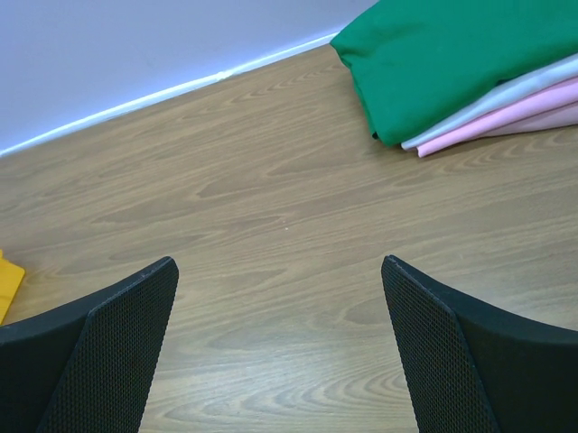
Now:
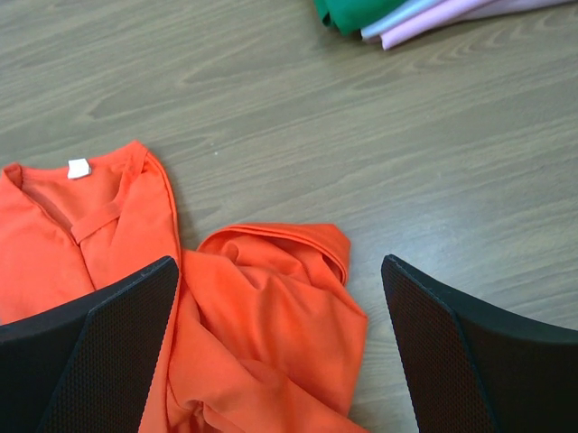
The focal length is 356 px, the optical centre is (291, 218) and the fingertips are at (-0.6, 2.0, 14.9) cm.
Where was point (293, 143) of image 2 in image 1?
[345, 225]
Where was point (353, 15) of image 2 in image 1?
[393, 135]
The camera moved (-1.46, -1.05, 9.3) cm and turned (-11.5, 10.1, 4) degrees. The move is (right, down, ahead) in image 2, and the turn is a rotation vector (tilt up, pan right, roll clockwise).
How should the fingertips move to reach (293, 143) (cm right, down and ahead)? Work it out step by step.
Match in image 1: (345, 225)
Lens distortion: small
Corrected for the turn = (345, 225) rotated by (11.5, -10.1, -4) degrees = (280, 151)
Shift in x = 280 - 293 = -13 px
Pixels from centre = 280 - 291 = -11 px
Depth = (focal length * move right - pixels from centre * move ahead) / shift = (356 * (-1.46) - (-11) * 9.3) / (-13) = (-519.76 - (-102.3)) / (-13) = -417.46 / (-13) = 32.1 cm
Right of the camera = (x - centre x) * depth / focal length = (293 - 291) * 32.1 / 356 = 0.2 cm
Down from the camera = (y - centre y) * depth / focal length = (143 - 218) * 32.1 / 356 = -6.8 cm
From the fingertips = (right, down, depth) - fingertips = (0.2, -6.8, 32.1) - (-0.6, 2.0, 14.9) = (0.8, -8.8, 17.2) cm
Between the fingers? no
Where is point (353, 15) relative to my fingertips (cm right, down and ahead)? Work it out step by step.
Match in image 1: (393, 135)
Lens distortion: small
Corrected for the turn = (393, 135) rotated by (11.5, -10.1, -4) degrees = (324, 54)
Shift in y = 54 - 15 = 39 px
Pixels from centre = 54 - 218 = -164 px
Depth = (focal length * move down - pixels from centre * move ahead) / shift = (356 * (-1.05) - (-164) * 9.3) / 39 = (-373.8 - (-1525.2)) / 39 = 1151.4 / 39 = 29.5 cm
Right of the camera ≈ 5.2 cm
Down from the camera ≈ -17.0 cm
From the fingertips = (right, down, depth) - fingertips = (5.2, -17.0, 29.5) - (-0.6, 2.0, 14.9) = (5.8, -19.0, 14.6) cm
Between the fingers? no
